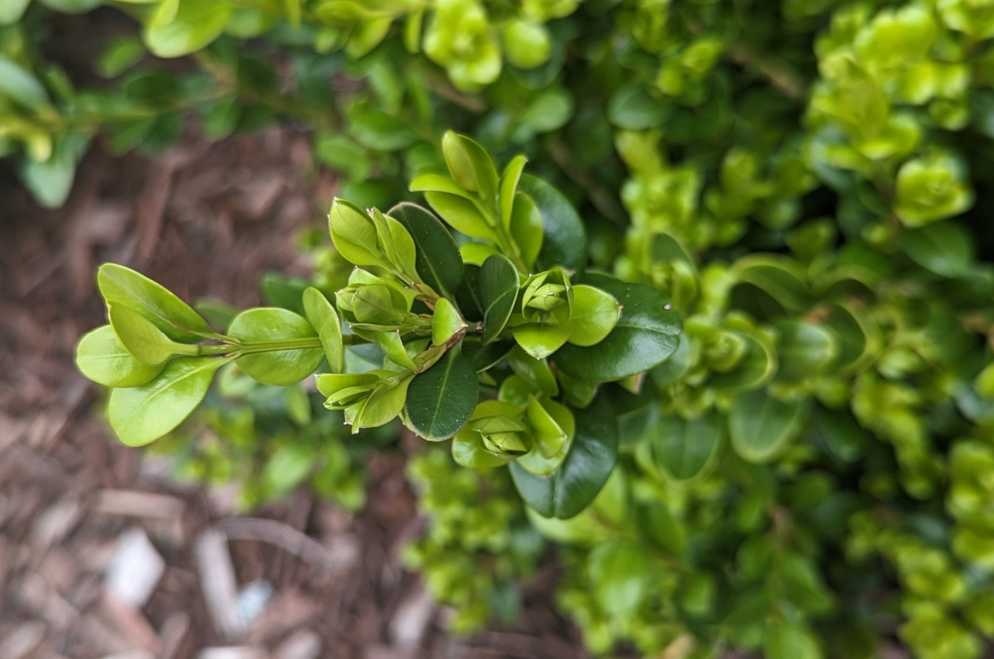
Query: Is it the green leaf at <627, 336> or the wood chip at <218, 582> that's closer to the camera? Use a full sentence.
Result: Of the green leaf at <627, 336> and the wood chip at <218, 582>, the shallower in depth is the green leaf.
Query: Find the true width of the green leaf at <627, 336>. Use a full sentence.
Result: A gripper closing on the green leaf at <627, 336> needs an opening of about 17 mm.
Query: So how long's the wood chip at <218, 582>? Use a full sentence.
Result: At its longest, the wood chip at <218, 582> measures roughly 50 mm.
